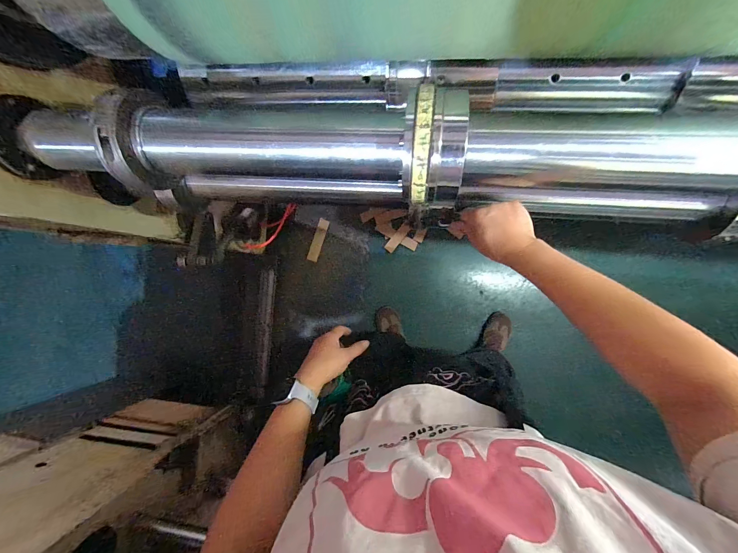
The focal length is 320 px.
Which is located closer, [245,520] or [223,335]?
[245,520]

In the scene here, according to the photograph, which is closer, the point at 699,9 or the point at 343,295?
the point at 699,9

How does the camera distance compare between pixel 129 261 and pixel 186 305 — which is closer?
pixel 129 261

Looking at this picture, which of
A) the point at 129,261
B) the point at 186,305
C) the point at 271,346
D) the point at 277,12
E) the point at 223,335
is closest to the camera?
the point at 277,12

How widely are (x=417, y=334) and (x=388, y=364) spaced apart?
168 mm

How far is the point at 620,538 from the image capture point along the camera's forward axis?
0.592ft

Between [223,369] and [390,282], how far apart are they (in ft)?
2.304

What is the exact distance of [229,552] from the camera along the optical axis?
0.322 meters

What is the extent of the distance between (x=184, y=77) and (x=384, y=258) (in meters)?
0.890

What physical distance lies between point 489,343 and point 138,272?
113.6 cm

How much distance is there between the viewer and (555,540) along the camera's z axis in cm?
18.1

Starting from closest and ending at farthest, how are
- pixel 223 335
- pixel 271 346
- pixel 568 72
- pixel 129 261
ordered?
1. pixel 568 72
2. pixel 129 261
3. pixel 223 335
4. pixel 271 346

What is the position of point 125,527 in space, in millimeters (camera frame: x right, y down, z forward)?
(-496, 511, 652)

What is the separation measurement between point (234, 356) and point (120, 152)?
88.9cm

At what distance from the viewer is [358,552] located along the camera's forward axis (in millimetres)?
189

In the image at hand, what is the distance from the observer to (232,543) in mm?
327

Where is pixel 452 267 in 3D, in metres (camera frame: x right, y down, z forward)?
(0.332, -0.037, 1.273)

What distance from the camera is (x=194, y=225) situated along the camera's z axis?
2.640 feet

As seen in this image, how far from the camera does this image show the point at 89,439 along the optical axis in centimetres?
89.0

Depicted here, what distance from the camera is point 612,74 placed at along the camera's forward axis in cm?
48.0

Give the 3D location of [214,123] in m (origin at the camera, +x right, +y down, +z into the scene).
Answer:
(-0.240, -0.239, 0.498)

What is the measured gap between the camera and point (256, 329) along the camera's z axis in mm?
1219

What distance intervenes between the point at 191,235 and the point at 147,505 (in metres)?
0.634
